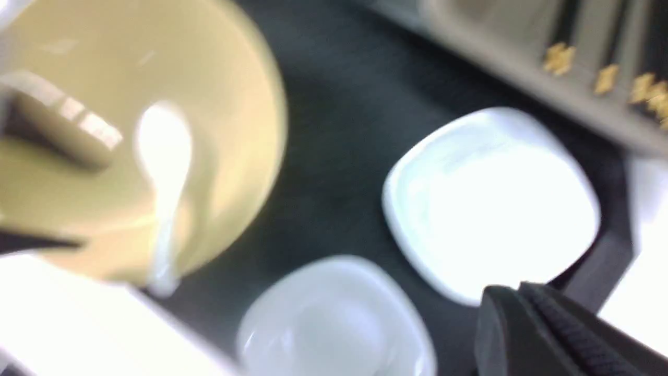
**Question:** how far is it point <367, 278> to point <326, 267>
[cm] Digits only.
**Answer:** 3.1

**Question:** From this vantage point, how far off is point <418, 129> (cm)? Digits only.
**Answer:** 36.0

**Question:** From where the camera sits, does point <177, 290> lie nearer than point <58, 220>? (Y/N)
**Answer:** N

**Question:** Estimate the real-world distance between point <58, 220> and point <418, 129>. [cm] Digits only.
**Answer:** 25.9

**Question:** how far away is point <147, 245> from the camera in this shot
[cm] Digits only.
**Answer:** 31.6

